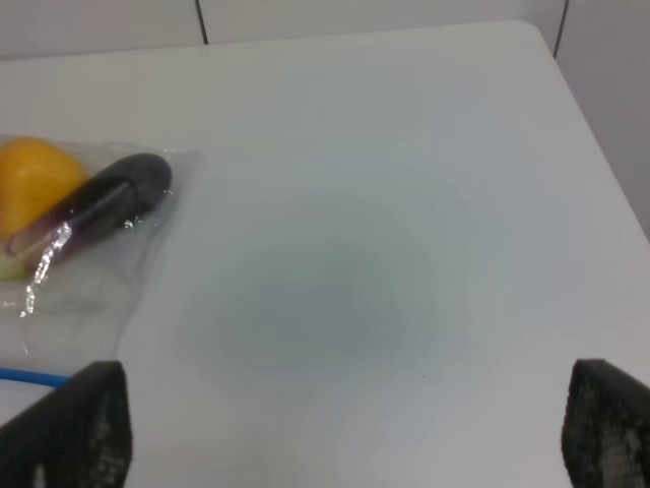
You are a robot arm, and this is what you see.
> I need the approach-axis distance from the fingertips to the pear near 36,184. Measure in cm.
Roughly 35.6 centimetres.
> gripper to the pear near 36,184: go left or go right?
Left.
